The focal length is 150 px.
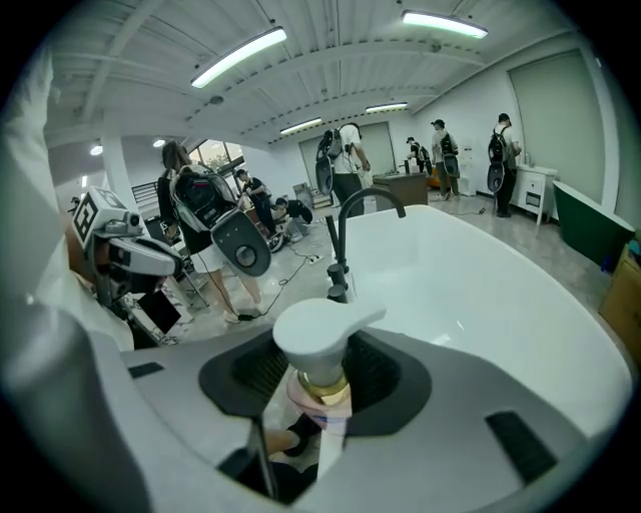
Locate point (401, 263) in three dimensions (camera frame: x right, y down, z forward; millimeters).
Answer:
(652, 83, 1121)

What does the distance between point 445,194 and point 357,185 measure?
9.281 ft

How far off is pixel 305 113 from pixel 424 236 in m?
4.538

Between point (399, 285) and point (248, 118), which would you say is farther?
point (248, 118)

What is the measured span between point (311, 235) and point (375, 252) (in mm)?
1690

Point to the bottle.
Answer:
(321, 339)

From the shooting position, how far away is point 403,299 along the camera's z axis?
2.943 feet

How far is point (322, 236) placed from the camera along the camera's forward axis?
8.229 feet

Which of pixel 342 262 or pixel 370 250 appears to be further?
pixel 370 250

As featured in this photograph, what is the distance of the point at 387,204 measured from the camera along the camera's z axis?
1.760 metres

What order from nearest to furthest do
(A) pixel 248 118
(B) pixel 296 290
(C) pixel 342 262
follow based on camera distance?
(C) pixel 342 262
(B) pixel 296 290
(A) pixel 248 118

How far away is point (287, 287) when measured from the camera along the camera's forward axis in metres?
1.534

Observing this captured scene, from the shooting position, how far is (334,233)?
598mm

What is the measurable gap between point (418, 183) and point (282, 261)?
198.5cm

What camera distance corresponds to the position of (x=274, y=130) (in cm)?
385.0

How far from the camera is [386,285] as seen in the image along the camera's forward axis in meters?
1.058

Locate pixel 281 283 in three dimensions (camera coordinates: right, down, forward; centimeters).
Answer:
(-41.9, 34.0, 163.8)

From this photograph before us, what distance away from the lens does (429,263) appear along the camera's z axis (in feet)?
3.100
